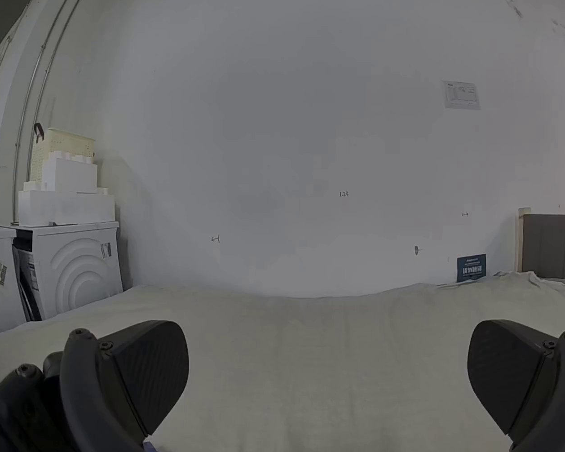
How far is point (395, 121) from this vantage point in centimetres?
105.8

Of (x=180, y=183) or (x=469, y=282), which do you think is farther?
(x=180, y=183)

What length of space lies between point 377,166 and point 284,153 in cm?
44.6

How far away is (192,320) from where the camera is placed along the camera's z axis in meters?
0.86

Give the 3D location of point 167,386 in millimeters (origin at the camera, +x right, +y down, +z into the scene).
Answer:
(-44, 58, 76)

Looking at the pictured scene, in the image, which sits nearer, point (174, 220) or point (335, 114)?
point (335, 114)

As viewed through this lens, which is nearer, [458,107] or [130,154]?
[458,107]

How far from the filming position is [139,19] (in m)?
1.33

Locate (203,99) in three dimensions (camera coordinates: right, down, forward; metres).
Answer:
(-0.458, -0.670, 1.247)

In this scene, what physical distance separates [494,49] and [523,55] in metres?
0.26

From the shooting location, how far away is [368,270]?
113.2 cm

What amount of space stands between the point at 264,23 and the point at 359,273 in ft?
4.79

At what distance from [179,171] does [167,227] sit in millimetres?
307

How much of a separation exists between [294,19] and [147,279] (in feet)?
5.64

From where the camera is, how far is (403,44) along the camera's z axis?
1.00 m

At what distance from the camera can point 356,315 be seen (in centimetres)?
84.9

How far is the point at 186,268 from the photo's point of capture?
1321 millimetres

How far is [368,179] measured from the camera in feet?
3.63

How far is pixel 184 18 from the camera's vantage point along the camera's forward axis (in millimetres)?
1255

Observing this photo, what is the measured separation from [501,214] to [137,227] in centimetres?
202.1

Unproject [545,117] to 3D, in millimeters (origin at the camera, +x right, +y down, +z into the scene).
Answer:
(1545, -616, 840)
